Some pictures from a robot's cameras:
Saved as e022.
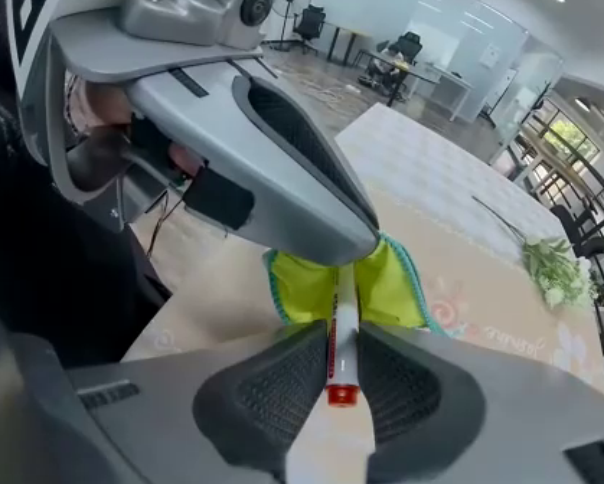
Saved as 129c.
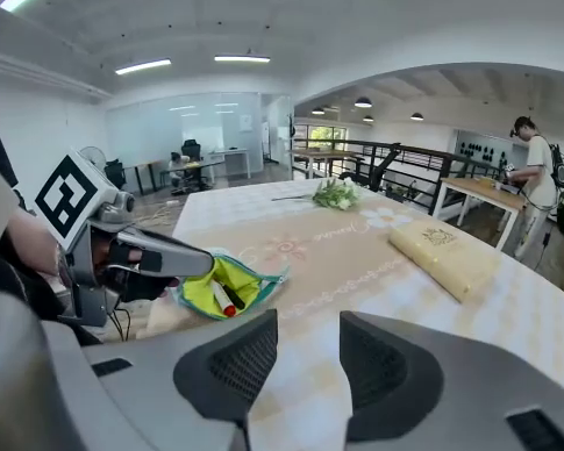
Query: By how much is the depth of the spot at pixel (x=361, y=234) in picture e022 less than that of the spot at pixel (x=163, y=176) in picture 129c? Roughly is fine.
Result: 179 inches
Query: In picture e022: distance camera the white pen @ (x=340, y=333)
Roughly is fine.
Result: 3 inches
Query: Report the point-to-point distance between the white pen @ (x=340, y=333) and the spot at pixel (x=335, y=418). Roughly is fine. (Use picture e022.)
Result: 6 inches
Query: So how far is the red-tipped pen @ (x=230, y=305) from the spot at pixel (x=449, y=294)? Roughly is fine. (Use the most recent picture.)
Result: 14 inches
